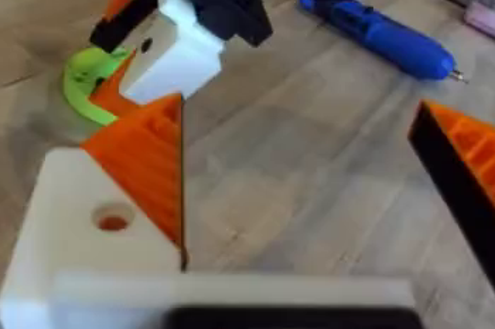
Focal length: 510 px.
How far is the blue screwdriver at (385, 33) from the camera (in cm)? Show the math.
Physical span ~ 4.3 cm
Endpoints: (375, 53), (392, 21)
Apparent span = sqrt((392 - 375)**2 + (53 - 21)**2) = 36 px
Distance from the camera = focal length * physical span / apparent span = 510 * 4.3 / 36 = 60.9 cm
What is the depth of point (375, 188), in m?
0.44
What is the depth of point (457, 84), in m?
0.65
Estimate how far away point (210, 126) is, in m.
0.45
